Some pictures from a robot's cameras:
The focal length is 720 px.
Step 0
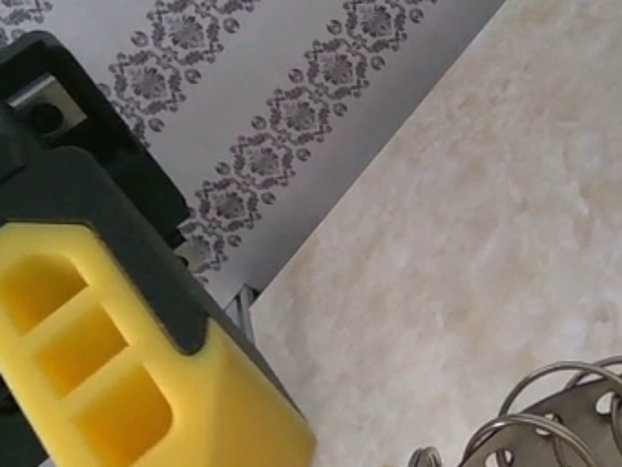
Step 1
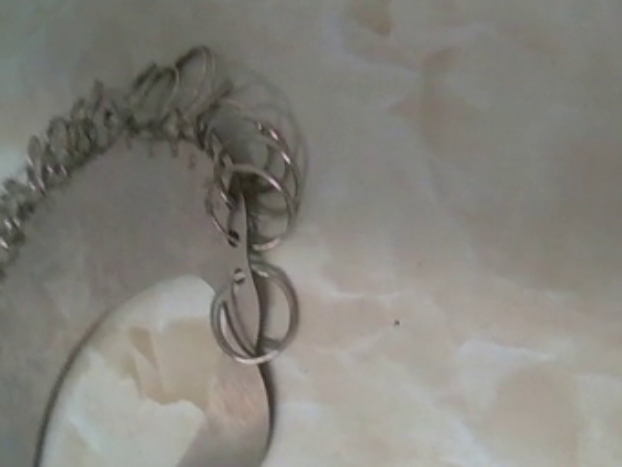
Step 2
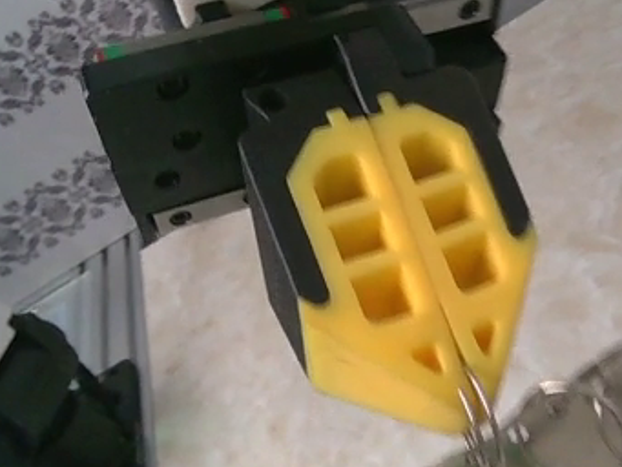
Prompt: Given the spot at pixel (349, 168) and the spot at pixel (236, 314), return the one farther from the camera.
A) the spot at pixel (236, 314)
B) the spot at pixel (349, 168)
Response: A) the spot at pixel (236, 314)

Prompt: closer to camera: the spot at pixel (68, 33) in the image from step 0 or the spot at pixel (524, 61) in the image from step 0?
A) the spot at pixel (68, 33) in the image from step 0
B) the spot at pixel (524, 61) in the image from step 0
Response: B) the spot at pixel (524, 61) in the image from step 0

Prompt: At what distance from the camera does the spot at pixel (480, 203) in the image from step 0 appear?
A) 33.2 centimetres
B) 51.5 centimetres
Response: B) 51.5 centimetres

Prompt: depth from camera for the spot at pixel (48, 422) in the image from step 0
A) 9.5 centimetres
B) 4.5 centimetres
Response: A) 9.5 centimetres

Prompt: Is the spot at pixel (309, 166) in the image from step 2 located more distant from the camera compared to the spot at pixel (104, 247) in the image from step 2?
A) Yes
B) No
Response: B) No

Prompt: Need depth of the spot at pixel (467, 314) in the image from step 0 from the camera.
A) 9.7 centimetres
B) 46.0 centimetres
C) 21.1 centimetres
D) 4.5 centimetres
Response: B) 46.0 centimetres

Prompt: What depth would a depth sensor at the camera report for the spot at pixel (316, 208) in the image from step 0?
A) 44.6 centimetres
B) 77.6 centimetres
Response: B) 77.6 centimetres

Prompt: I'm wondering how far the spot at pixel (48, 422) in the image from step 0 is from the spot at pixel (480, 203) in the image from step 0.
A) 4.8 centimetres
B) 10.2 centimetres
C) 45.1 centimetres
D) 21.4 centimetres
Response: C) 45.1 centimetres

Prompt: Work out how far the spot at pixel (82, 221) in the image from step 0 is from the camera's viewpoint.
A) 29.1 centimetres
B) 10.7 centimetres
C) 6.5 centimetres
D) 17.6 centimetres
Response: B) 10.7 centimetres

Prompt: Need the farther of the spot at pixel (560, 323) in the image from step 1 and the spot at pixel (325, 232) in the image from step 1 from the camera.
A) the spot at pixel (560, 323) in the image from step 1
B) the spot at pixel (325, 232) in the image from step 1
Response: B) the spot at pixel (325, 232) in the image from step 1

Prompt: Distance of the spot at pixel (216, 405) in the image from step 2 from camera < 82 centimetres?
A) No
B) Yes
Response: B) Yes

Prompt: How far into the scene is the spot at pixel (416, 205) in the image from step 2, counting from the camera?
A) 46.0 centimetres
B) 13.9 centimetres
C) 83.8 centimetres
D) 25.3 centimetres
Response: B) 13.9 centimetres

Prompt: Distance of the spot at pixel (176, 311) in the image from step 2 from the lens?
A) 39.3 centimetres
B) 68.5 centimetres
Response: B) 68.5 centimetres

